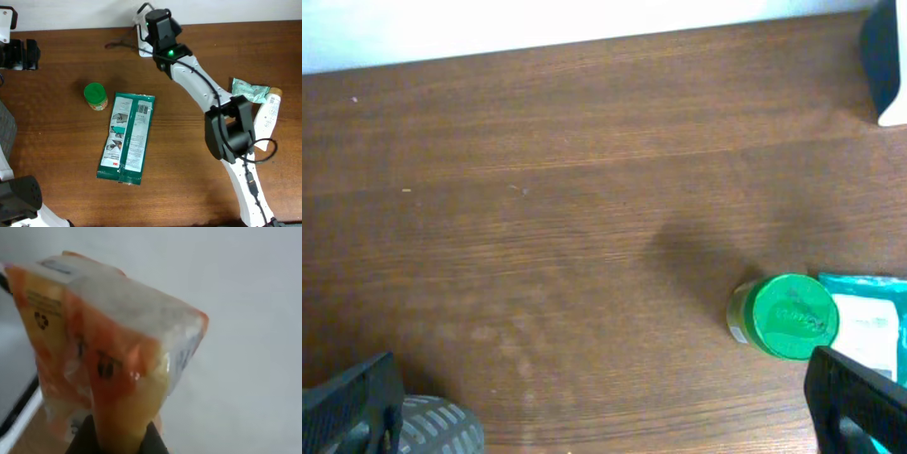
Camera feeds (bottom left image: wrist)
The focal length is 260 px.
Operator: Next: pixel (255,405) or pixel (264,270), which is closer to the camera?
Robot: pixel (264,270)
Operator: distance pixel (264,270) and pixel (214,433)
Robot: around 20.9 centimeters
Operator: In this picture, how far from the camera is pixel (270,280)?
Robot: around 17.0 centimeters
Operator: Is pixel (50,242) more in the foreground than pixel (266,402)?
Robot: yep
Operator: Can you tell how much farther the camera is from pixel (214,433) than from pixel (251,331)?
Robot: around 11.4 centimeters
